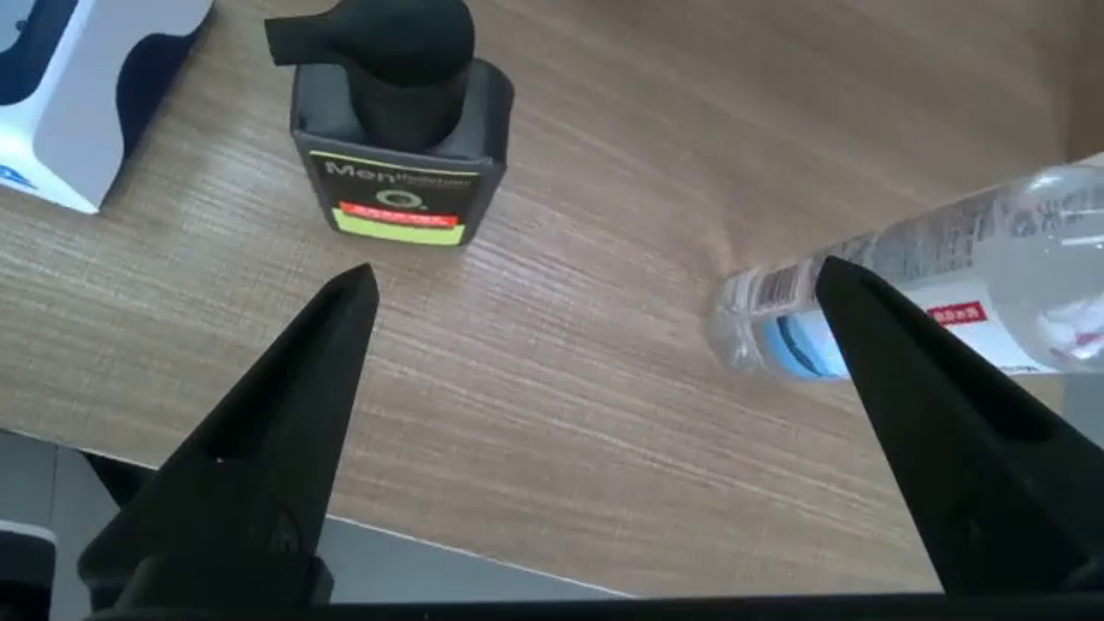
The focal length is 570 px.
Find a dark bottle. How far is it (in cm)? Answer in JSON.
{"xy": [401, 102], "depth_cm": 13.9}
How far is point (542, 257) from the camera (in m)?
0.28
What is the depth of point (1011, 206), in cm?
14.6
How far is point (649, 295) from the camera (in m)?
0.29
